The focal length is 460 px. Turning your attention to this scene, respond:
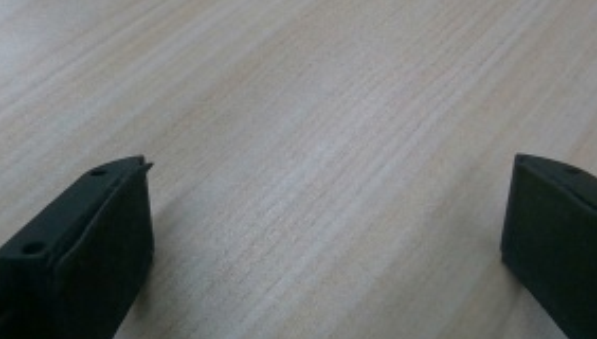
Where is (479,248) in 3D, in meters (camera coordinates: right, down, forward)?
(0.042, 0.018, 0.107)

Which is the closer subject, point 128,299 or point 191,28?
point 128,299

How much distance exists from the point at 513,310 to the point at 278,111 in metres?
0.07

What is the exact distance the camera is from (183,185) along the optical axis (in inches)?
4.41

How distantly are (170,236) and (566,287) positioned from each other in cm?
7.9

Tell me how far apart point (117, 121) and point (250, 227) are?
4.6cm

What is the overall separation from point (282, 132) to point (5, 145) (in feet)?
0.23

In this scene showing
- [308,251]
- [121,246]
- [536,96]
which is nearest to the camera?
[121,246]

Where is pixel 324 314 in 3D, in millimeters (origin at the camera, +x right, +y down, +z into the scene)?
(6, 31, 100)

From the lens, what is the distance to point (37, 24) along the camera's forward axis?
13.3 centimetres

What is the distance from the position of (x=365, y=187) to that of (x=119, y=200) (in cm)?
6.0

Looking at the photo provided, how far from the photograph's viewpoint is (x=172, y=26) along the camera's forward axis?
0.13 meters

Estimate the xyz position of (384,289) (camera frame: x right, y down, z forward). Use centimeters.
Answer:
(1.9, 2.6, 10.3)

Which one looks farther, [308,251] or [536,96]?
[536,96]

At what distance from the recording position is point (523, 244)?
8.6cm

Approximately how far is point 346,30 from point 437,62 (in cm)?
2.8

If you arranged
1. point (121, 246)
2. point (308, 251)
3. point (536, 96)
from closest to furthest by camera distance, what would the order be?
1. point (121, 246)
2. point (308, 251)
3. point (536, 96)

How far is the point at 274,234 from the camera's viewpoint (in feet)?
0.35

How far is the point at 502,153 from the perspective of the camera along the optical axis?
11.8 cm

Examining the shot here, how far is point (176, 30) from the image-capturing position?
0.438 feet

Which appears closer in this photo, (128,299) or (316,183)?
(128,299)

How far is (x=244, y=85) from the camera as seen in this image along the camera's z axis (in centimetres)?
12.5

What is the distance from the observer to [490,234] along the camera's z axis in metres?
0.11
